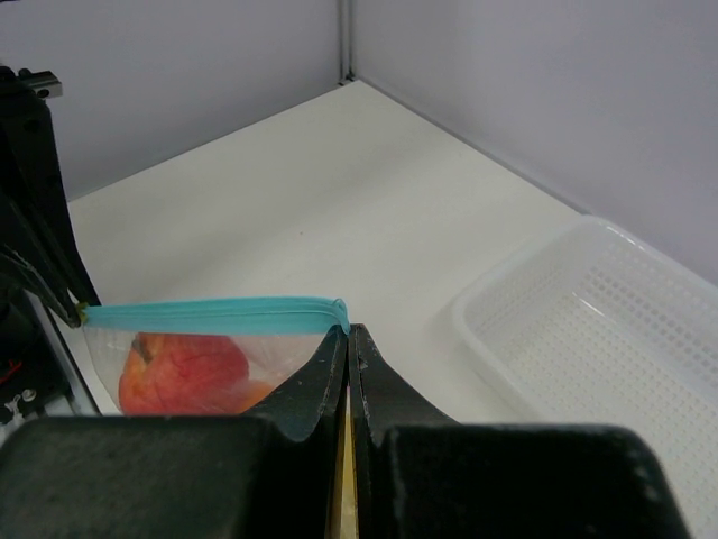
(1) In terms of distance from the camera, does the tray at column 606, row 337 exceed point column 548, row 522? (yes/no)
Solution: yes
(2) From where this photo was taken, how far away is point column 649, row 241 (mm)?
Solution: 656 millimeters
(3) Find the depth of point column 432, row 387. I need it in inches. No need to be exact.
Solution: 20 inches
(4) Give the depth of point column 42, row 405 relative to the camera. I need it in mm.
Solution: 481 millimeters
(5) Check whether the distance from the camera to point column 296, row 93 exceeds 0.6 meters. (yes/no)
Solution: yes
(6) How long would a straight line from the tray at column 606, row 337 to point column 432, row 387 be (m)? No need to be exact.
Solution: 0.24 meters
